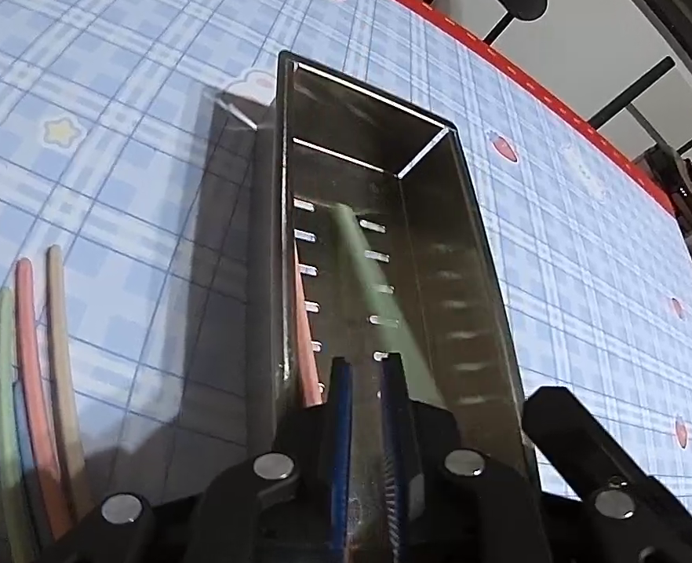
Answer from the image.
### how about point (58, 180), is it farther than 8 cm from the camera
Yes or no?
yes

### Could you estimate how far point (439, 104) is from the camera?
~32.2 cm

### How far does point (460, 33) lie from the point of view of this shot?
~42.6 cm

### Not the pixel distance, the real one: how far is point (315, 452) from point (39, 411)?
~8.7 cm

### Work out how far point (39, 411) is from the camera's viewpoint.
~11.4 cm

